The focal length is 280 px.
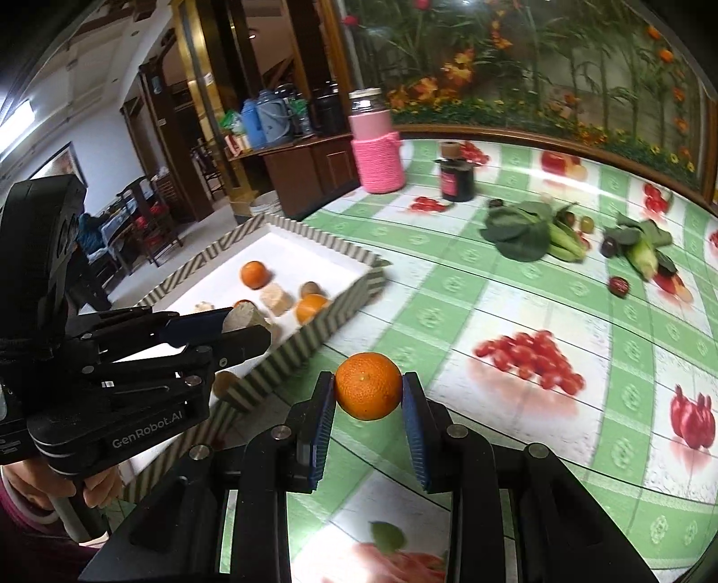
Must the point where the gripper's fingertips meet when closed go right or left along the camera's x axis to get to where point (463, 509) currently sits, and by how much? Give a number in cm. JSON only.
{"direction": "right", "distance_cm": 2.1}

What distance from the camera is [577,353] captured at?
174 millimetres

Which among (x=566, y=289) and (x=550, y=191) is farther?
(x=550, y=191)

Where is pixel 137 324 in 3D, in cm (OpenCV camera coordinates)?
(-13.5, 0.9, 12.1)

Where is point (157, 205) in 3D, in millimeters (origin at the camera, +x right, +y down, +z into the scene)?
(-2371, -1172, 2311)

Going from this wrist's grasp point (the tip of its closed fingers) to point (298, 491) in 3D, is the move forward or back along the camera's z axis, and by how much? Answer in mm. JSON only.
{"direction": "back", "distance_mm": 64}

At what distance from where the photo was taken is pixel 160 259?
2.46 meters

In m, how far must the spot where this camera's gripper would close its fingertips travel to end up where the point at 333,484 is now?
0.08

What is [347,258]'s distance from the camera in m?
0.28

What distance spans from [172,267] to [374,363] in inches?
113.10

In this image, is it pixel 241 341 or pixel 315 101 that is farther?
pixel 315 101

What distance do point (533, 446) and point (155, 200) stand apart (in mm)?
3740

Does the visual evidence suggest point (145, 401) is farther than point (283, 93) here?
No

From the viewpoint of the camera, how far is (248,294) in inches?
11.49

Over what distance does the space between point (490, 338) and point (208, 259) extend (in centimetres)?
34.5

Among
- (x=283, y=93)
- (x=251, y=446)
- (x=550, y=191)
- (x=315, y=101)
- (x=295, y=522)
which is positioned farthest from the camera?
(x=283, y=93)

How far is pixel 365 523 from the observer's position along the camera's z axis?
126 mm

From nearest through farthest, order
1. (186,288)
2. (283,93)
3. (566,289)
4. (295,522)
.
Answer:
(295,522) → (566,289) → (186,288) → (283,93)

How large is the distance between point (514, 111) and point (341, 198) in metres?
0.98

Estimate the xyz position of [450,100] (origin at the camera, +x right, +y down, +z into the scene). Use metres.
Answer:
(0.364, -0.904, 0.908)

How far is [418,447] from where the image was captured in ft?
0.25

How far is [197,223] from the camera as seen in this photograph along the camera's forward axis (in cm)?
298.3

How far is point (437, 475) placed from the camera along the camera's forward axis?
0.209ft

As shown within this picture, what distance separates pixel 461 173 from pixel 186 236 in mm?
3422

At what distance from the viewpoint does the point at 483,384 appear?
7.07 inches

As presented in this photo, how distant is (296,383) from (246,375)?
1.76 inches

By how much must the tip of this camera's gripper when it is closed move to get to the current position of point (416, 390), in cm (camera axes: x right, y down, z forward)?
(1.8, -0.5, -2.7)
